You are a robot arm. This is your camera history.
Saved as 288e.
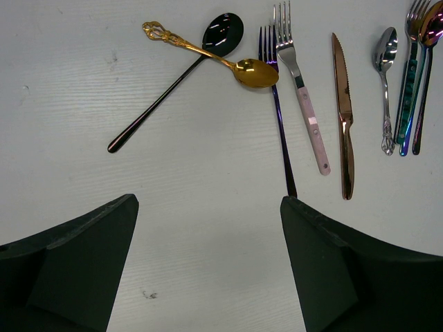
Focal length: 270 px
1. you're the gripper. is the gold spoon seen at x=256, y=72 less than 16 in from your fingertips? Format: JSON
{"value": true}
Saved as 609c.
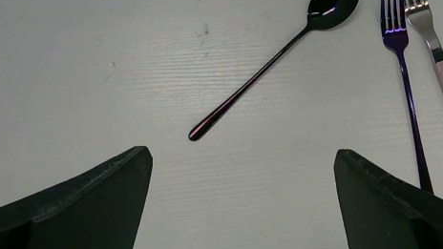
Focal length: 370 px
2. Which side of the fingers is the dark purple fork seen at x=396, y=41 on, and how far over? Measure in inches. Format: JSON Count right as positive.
{"right_in": 5.3}
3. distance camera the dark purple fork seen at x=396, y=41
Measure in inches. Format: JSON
{"value_in": 13.6}
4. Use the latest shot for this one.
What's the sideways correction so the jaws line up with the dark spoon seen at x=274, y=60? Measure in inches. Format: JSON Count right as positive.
{"right_in": 0.9}
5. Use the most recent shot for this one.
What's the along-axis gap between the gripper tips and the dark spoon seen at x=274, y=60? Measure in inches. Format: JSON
{"value_in": 7.1}
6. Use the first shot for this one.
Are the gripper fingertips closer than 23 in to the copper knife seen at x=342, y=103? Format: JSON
{"value": true}
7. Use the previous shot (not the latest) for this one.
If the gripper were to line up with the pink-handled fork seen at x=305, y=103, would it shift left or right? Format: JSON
{"value": "right"}
